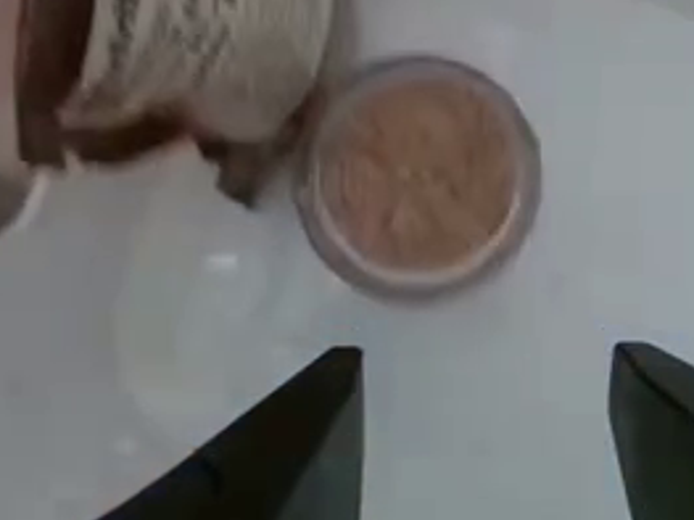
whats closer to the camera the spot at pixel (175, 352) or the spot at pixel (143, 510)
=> The spot at pixel (143, 510).
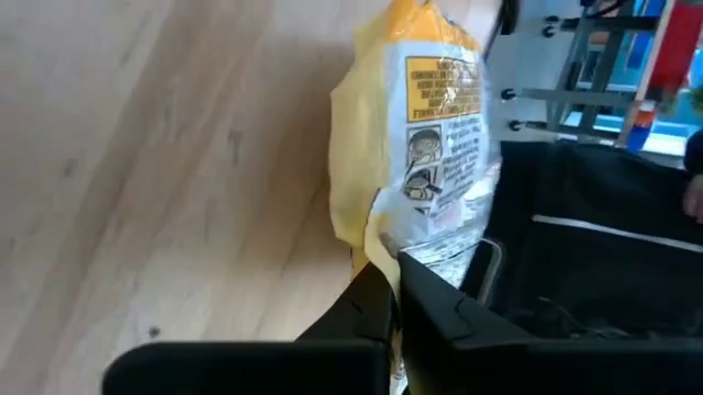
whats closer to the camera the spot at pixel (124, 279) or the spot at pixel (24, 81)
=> The spot at pixel (24, 81).
